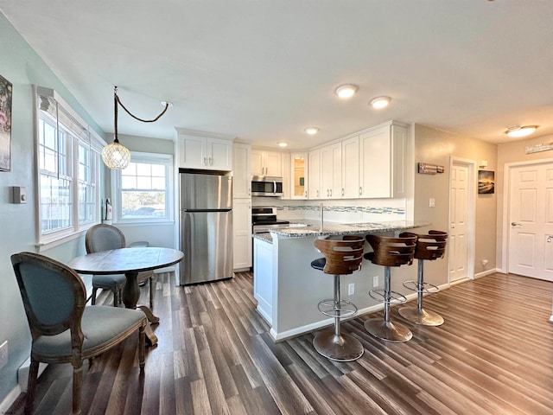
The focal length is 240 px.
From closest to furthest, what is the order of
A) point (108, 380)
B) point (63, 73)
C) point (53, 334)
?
point (53, 334), point (108, 380), point (63, 73)

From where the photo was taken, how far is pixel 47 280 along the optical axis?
1328mm

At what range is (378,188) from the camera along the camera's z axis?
334 cm

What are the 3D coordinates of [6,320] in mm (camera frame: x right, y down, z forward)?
(-1674, 699, 1474)

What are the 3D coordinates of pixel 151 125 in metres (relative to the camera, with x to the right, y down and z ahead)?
(-1.79, -1.17, 3.41)

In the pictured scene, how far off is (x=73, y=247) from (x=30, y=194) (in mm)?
1127

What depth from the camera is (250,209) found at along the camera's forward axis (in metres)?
4.36

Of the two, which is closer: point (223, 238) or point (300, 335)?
point (300, 335)

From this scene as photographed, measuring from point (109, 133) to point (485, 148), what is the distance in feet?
20.7

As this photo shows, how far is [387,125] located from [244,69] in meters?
2.14

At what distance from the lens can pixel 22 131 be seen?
5.31ft

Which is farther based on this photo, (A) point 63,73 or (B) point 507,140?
(B) point 507,140

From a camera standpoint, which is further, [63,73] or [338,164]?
[338,164]

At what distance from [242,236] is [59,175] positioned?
2636mm

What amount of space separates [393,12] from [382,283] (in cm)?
266

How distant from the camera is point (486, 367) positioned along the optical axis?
186 cm

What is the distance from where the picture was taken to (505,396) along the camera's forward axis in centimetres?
159

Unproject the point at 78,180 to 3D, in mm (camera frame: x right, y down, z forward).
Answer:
(-2314, -318, 2773)

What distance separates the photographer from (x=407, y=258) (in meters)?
2.28

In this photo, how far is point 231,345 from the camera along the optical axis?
214 cm

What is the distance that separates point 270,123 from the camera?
325cm

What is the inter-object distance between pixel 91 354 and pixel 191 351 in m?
0.81

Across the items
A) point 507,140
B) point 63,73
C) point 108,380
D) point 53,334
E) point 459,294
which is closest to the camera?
point 53,334
